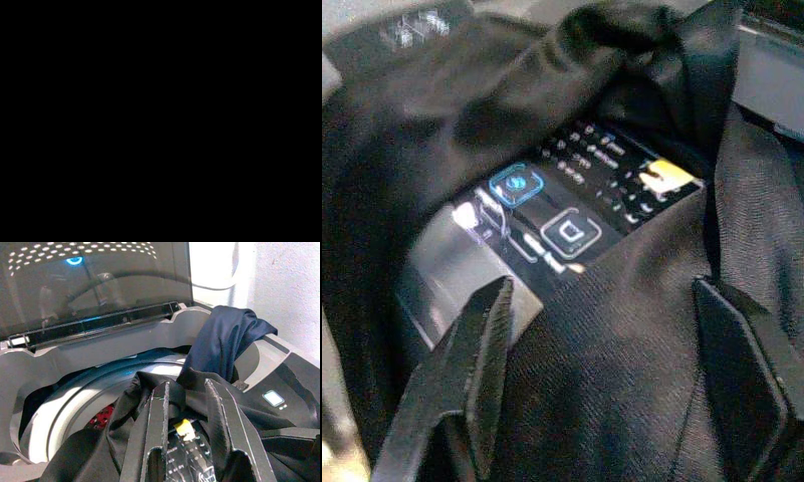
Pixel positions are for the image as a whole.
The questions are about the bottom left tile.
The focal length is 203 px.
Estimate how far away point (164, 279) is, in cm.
45.8
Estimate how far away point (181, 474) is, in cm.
17.5
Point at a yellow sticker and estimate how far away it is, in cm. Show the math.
Position in the image: (182, 427)
Endpoints: (180, 422), (192, 440)
Apparent size = √((192 − 180)² + (440 − 422)²) = 22 px
Physical size ≈ 2.1 cm
Depth = focal length × physical size ÷ apparent size = 203 × 2.1 ÷ 22 = 19.4 cm
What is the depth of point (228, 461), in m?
0.068
